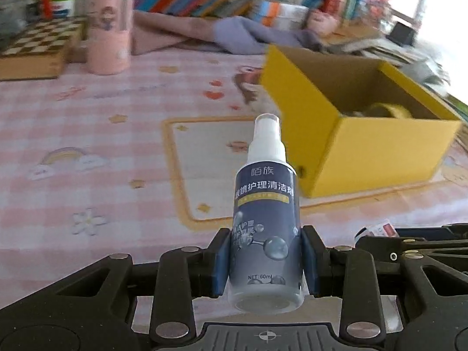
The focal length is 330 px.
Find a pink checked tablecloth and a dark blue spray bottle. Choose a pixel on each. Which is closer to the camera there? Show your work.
Pink checked tablecloth: pixel (50, 160), depth ≈ 34.8 cm
Dark blue spray bottle: pixel (266, 217), depth ≈ 12.9 cm
Compare the depths: 12.9 < 34.8
Closer: dark blue spray bottle
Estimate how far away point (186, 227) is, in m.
0.33
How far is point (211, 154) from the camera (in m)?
0.43
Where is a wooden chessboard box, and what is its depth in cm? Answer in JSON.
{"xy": [43, 49], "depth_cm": 48.6}
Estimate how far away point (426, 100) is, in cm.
49.3
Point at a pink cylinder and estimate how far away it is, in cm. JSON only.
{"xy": [111, 31], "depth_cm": 50.4}
